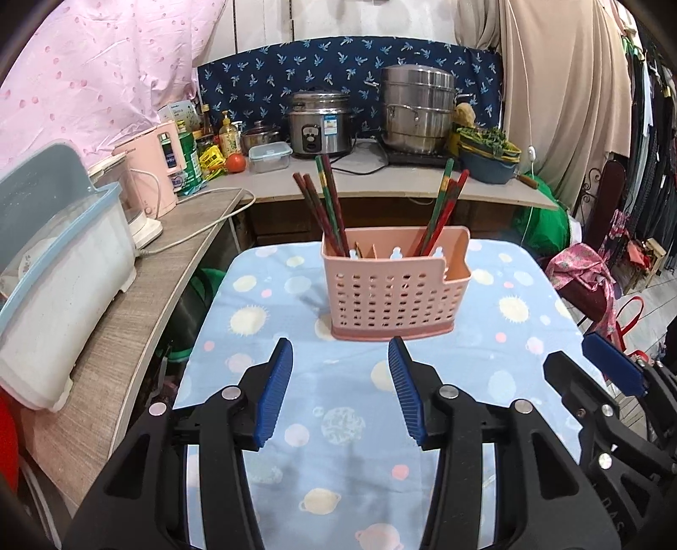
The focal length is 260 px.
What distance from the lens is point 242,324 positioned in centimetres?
39.6

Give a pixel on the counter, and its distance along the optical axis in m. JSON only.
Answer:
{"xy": [416, 181], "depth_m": 0.733}

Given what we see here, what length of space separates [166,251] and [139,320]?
0.608 ft

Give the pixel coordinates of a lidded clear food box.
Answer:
(269, 156)

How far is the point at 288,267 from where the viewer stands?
0.502 meters

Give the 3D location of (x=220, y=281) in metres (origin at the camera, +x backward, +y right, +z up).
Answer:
(-0.739, -0.364, -0.021)

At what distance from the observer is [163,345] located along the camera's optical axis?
0.507 metres

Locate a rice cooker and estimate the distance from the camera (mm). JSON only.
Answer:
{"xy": [320, 125], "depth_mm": 809}

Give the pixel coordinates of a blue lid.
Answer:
(44, 173)

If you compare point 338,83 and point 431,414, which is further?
point 338,83

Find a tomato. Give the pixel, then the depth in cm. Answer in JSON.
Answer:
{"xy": [235, 163], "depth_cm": 83.6}

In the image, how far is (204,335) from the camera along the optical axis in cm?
38.0

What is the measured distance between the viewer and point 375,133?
113.0cm

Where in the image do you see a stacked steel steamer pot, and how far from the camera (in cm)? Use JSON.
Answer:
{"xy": [417, 110], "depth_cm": 69.5}

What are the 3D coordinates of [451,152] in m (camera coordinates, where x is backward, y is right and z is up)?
(-0.848, 0.428, 0.462)

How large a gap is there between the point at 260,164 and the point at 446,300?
2.498 ft

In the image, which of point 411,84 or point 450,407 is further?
point 411,84

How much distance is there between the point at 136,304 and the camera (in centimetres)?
34.0

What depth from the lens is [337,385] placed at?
1.031ft

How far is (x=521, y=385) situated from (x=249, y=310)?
44.2cm

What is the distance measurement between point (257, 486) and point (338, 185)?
27.83 inches

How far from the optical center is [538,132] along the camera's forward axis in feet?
2.760

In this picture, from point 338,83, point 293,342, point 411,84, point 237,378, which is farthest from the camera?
point 338,83
